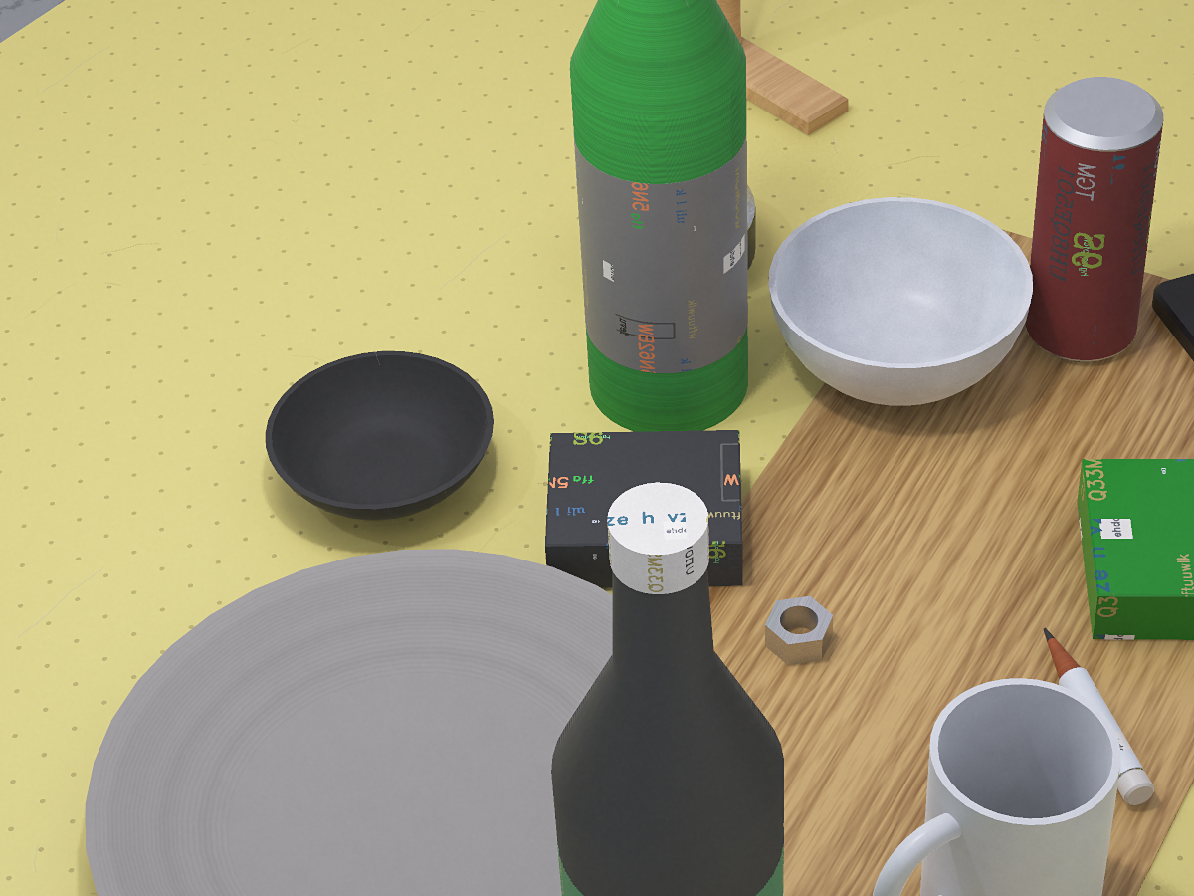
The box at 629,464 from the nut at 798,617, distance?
around 4.2 inches
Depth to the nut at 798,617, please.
around 45.8 inches
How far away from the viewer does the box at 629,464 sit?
around 47.4 inches
